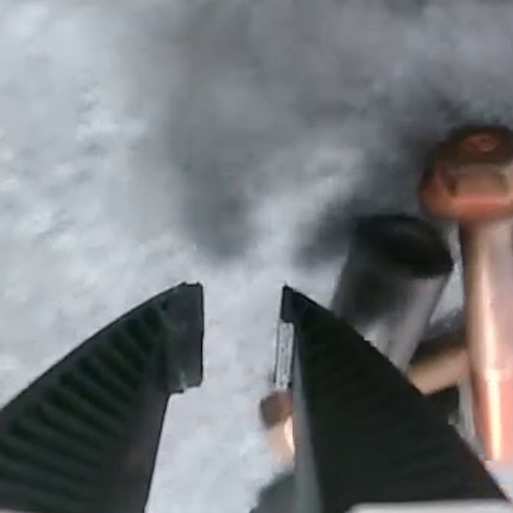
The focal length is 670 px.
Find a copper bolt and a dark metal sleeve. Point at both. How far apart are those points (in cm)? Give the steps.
Copper bolt: at (486, 182), depth ≈ 10.2 cm
Dark metal sleeve: at (399, 263), depth ≈ 11.4 cm
Gap in the image plane ≈ 1.7 cm
Depth gap = 11.4 − 10.2 = 1.2 cm
Straight-line distance = √(gap in the image plane² + depth gap²) = √(1.7² + 1.2²) = 2.1 cm
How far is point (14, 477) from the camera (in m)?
0.08
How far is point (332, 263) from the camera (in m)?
0.13
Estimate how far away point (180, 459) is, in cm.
17.1
